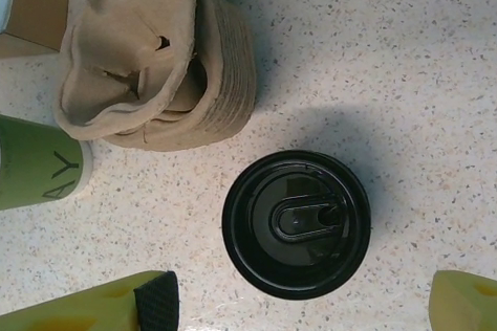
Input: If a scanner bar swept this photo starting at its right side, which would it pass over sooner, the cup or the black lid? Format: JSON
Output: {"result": "the black lid"}
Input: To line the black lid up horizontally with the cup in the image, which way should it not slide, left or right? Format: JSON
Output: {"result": "right"}
